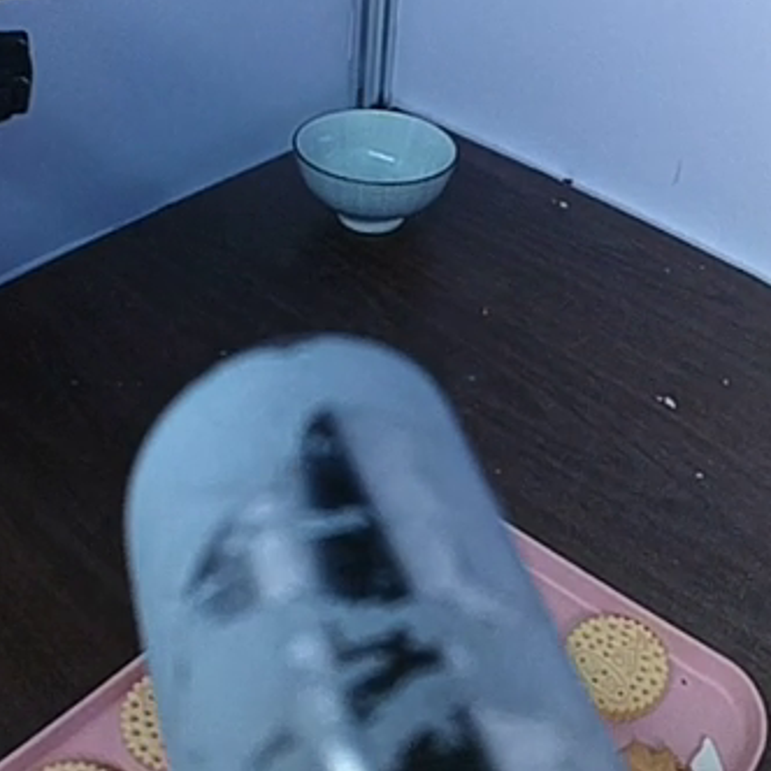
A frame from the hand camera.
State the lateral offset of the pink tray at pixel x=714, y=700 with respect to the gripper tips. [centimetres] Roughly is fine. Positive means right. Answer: 15
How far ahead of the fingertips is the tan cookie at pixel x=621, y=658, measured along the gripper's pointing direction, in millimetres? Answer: 141
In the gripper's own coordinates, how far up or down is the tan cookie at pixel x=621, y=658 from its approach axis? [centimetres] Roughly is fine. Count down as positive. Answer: 17
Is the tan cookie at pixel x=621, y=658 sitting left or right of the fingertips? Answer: right
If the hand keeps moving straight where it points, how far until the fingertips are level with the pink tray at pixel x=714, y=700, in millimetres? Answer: 122
